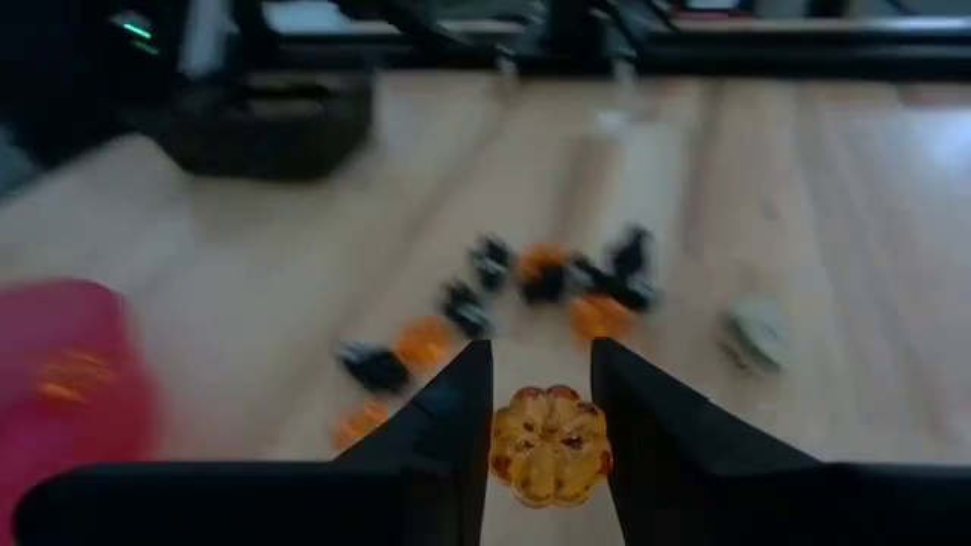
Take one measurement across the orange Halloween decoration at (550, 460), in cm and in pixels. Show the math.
Actual size: about 1.9 cm
Edges: (547, 390), (552, 504)
Apparent size = sqrt((552 - 547)^2 + (504 - 390)^2) = 114 px
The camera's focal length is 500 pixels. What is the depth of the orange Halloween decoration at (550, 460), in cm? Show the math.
Distance from the camera = focal length * actual size / apparent size = 500 * 1.9 / 114 = 8.3 cm
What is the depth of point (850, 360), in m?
0.194
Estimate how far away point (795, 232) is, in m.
0.257
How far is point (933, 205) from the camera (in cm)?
26.5
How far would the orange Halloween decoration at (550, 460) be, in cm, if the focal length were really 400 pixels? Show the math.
Distance from the camera = focal length * actual size / apparent size = 400 * 1.9 / 114 = 6.7 cm
